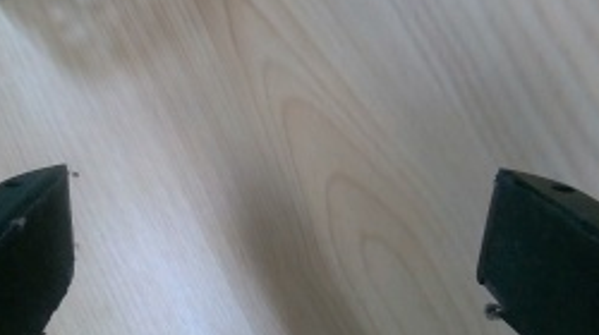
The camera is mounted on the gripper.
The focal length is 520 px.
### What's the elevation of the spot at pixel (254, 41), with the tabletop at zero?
0 mm

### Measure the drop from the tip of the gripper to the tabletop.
62 mm

